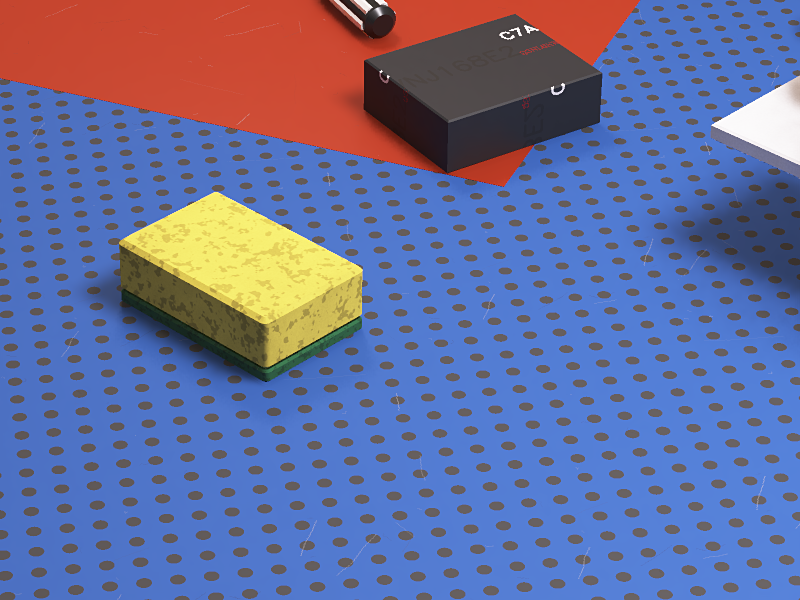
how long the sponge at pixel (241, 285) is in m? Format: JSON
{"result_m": 0.10}

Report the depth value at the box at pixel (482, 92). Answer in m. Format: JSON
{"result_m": 1.37}

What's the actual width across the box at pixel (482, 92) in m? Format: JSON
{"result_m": 0.10}

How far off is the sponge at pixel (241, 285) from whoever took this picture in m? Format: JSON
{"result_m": 1.22}

